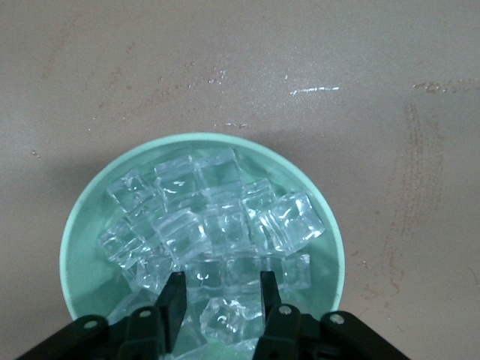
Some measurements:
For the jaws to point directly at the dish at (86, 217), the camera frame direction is up.
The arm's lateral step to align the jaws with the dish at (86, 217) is 6.3 centimeters left.
